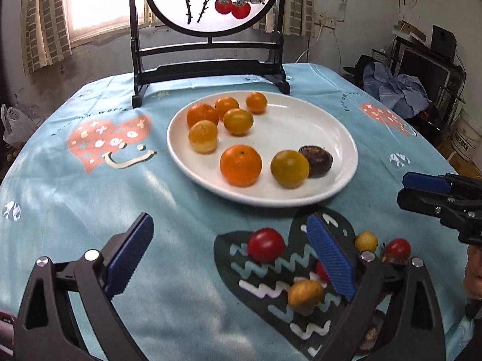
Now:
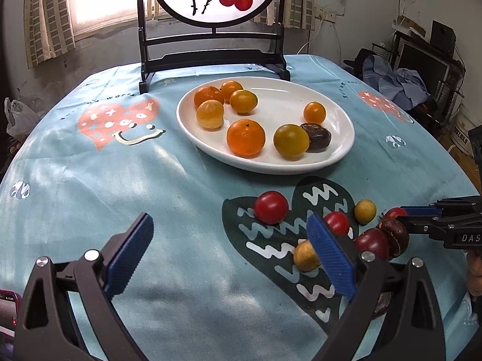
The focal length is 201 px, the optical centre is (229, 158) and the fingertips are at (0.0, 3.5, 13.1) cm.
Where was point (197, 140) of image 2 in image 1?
[187, 170]
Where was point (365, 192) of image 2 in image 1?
[366, 221]
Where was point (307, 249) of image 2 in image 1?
[303, 289]
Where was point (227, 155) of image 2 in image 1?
[219, 188]
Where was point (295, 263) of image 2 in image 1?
[289, 302]
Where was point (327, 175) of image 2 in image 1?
[327, 203]
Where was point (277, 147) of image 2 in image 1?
[274, 175]
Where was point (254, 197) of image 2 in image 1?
[249, 232]
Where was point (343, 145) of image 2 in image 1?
[346, 170]
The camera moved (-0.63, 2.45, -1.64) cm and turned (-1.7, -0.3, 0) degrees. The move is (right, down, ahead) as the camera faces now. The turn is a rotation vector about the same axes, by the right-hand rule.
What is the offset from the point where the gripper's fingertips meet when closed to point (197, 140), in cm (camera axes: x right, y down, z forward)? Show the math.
Same point in image 1: (187, 170)
Lens distortion: small
With the camera's turn undone = (187, 170) rotated by (1.7, 0.3, 0) degrees = (188, 164)
Disparity in y = 164 - 140 = 24 px
Pixels from centre = 164 - 158 = 6 px
Depth = (focal length · move down - pixels from centre · move ahead) / disparity = (201 · 2.45 - 6 · (-1.64)) / 24 = (492.45 - (-9.84)) / 24 = 502.29 / 24 = 20.9 cm
Right of the camera = (x - centre x) · depth / focal length = (197 - 229) · 20.9 / 201 = -3.3 cm
Down from the camera = (y - centre y) · depth / focal length = (140 - 158) · 20.9 / 201 = -1.9 cm
Offset = (right, down, depth) - fingertips = (-3.3, -1.9, 20.9) - (0.0, 3.5, 13.1) = (-3.3, -5.4, 7.8) cm
Would closing now pinch that exact spot? no
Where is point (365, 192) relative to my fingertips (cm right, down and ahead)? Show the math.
Same point in image 1: (366, 221)
Lens distortion: too large to triangulate
Depth by eye ≈ 19.8 cm
Right of the camera ≈ 16.3 cm
Down from the camera ≈ 4.1 cm
Offset = (right, down, depth) - fingertips = (16.3, 4.1, 19.8) - (0.0, 3.5, 13.1) = (16.3, 0.6, 6.7) cm
Would closing now pinch that exact spot? no
